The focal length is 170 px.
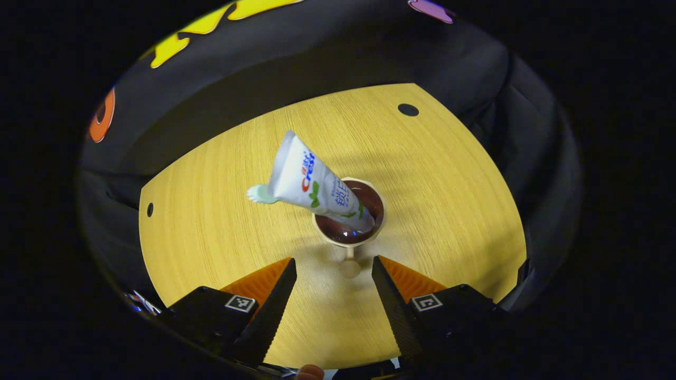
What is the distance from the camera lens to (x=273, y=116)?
1.269 feet

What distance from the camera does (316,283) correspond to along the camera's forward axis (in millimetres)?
243

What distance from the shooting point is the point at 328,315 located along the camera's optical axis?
218 mm

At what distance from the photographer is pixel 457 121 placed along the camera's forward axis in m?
0.346

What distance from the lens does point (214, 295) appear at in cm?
6.1

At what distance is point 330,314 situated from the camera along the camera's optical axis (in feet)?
0.718

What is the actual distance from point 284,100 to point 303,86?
6.3 cm

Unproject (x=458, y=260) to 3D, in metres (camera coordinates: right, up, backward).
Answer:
(0.224, -0.140, -0.229)

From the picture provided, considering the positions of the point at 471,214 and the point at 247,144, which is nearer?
the point at 471,214

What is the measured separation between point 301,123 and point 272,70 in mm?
186

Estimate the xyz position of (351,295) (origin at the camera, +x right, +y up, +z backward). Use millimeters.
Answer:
(25, -190, -231)

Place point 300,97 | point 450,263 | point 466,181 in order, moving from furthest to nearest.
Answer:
point 300,97
point 466,181
point 450,263

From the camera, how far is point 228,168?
1.152ft

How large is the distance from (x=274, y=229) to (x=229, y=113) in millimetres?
369

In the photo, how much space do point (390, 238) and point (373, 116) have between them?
0.309 m

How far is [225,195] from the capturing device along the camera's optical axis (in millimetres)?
323

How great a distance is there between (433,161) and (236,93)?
1.688 ft

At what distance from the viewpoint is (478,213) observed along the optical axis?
257mm

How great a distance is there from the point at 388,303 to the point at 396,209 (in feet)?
0.691

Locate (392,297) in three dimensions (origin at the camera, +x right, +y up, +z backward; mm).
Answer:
(36, -76, -84)

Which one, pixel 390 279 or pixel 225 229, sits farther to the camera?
pixel 225 229

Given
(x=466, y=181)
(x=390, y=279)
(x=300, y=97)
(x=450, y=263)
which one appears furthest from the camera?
(x=300, y=97)
